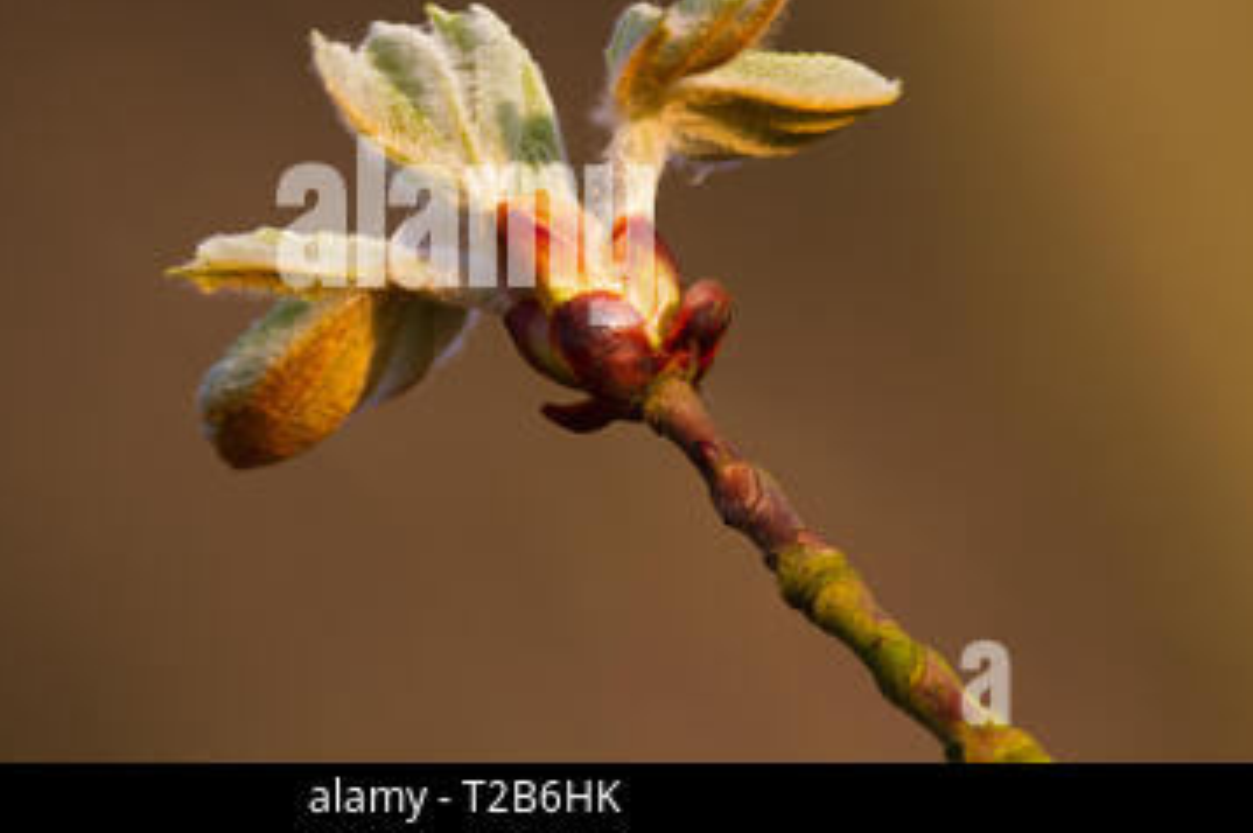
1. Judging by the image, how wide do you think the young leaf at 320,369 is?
1.3 centimeters
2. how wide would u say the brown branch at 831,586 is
0.5 centimeters
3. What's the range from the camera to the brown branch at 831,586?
21.1 centimeters
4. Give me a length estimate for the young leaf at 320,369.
2.6 centimeters
